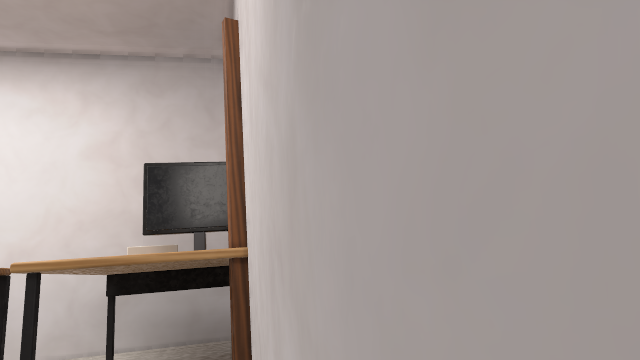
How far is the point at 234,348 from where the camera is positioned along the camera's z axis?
2.039 metres

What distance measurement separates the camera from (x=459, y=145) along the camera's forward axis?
15.7 centimetres

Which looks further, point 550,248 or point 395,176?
point 395,176

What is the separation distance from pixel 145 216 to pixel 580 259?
2984 millimetres

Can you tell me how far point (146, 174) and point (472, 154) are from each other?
2.999 meters

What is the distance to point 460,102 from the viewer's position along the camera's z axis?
0.510ft

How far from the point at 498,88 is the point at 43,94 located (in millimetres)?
4728

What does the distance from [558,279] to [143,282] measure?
3.511 meters

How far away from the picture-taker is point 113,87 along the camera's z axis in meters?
4.053

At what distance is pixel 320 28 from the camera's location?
14.83 inches

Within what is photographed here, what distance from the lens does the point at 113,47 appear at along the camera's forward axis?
13.128ft

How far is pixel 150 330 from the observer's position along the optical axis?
3.617m

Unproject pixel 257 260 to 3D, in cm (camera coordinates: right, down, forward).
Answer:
(-21.5, 27.7, 137.9)

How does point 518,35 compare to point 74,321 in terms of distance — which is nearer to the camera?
point 518,35

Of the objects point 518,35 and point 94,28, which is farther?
point 94,28

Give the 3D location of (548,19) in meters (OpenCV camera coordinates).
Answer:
(0.064, -0.045, 0.112)

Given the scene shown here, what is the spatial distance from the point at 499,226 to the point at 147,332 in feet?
13.335

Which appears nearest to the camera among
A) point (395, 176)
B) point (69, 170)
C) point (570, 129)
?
point (570, 129)

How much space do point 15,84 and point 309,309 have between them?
4.604 meters

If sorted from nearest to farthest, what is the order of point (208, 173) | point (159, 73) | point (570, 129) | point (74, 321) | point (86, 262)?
point (570, 129)
point (86, 262)
point (208, 173)
point (74, 321)
point (159, 73)

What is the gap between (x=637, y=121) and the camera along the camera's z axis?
0.291 feet

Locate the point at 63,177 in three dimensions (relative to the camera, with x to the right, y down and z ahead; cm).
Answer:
(-241.0, -2.3, 376.0)

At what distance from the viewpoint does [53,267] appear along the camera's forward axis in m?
1.905
